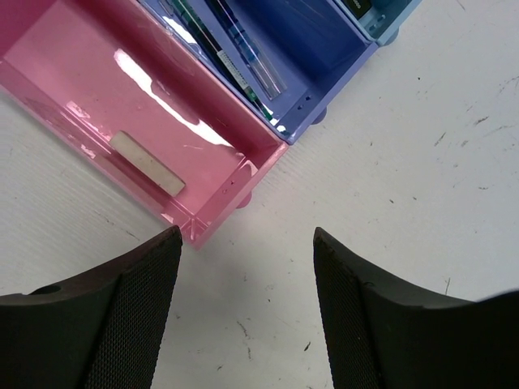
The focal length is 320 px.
**How wide is the whitish eraser, for grasping purposes in millimetres? Just the number.**
13

**How long would a straight line from the whitish eraser at [147, 163] to the pink tray at [81, 77] be in millimetres? Just the number.**
74

**Need depth of the whitish eraser from the camera. Measure in millimetres. Just the number.**
205

**how far away is the pink tray from the camera in this shot
Measure in millimetres. Just the number.**
209

